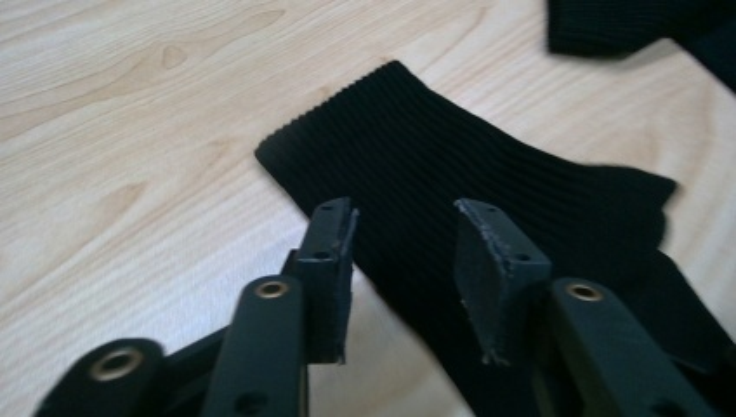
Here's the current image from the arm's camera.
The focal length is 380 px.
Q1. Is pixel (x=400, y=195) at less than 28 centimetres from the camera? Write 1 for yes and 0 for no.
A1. 1

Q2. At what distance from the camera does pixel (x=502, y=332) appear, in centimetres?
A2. 7.2 centimetres

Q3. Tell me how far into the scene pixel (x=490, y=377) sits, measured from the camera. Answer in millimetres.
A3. 93 millimetres

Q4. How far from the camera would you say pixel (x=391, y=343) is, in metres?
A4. 0.117 metres

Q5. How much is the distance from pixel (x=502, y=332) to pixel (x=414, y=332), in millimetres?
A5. 51 millimetres

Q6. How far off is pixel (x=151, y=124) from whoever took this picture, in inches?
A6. 6.1 inches

